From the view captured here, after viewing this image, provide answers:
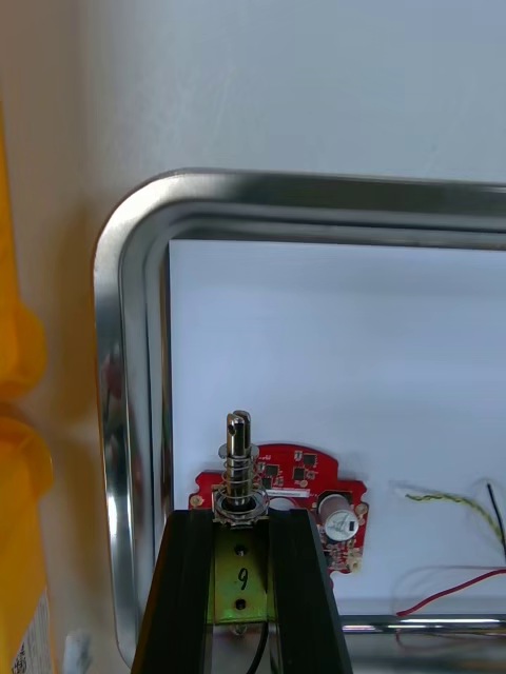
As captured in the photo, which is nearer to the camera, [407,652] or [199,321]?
[199,321]

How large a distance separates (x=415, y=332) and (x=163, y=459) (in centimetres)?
13.4

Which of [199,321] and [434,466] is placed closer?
[199,321]

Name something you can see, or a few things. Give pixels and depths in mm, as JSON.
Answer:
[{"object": "metal tray", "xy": [128, 315], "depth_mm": 157}]

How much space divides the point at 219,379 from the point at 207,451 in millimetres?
39

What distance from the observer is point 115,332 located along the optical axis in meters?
0.156

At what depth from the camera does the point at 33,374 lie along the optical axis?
0.616 ft

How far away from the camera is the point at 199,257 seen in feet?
0.580

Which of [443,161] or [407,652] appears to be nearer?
[443,161]

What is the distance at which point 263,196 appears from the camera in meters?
0.143

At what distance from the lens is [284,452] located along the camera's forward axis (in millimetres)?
204

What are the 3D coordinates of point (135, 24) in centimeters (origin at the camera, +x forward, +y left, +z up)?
(15.4, 4.1, 11.4)

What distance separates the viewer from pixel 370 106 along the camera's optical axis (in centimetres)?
16.5

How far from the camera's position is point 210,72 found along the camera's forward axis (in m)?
0.160

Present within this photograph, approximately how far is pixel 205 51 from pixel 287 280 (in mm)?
95

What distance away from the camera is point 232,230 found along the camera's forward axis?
172mm

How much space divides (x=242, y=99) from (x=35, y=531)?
8.75 inches

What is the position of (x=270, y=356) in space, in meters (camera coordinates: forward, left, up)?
(0.191, -0.013, -0.014)
